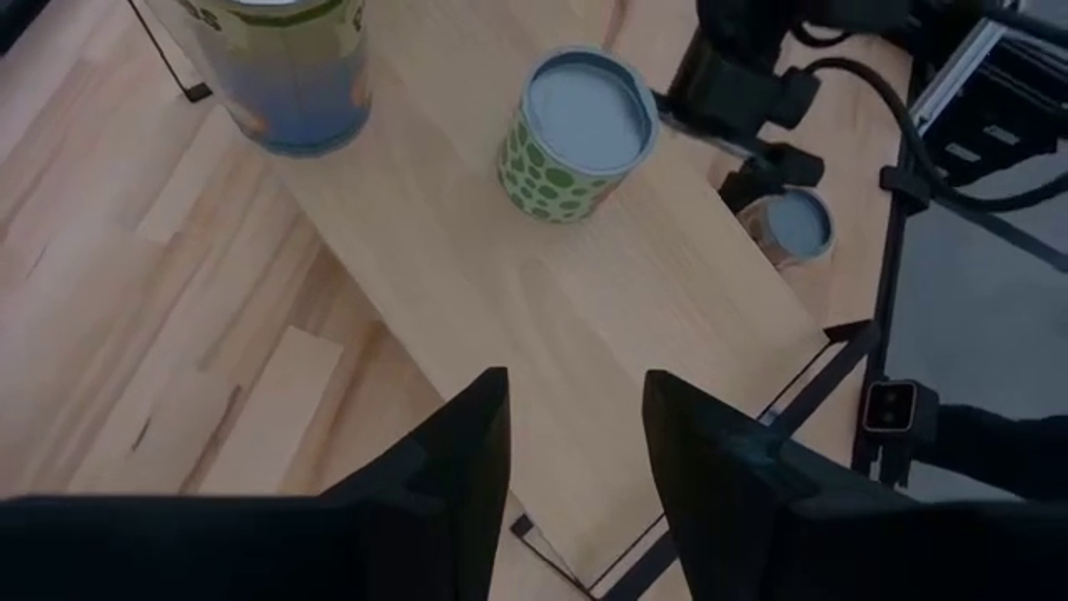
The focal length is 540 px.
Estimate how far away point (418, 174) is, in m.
0.273
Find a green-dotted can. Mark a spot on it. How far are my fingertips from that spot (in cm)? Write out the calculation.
Where the fingertips would meet: at (587, 400), depth ≈ 11.0 cm
Green-dotted can: at (579, 141), depth ≈ 24.0 cm
Forward = object depth - fingertip depth = 24.0 - 11.0 = 13.0 cm
Right of the fingertips ≈ 0.9 cm
Down from the fingertips ≈ -9.2 cm
Straight-line distance = √(forward² + right² + down²) = √(13.0² + 0.9² + (-9.2)²) = 16.0 cm
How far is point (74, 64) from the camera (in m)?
0.379
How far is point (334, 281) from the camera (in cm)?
39.0
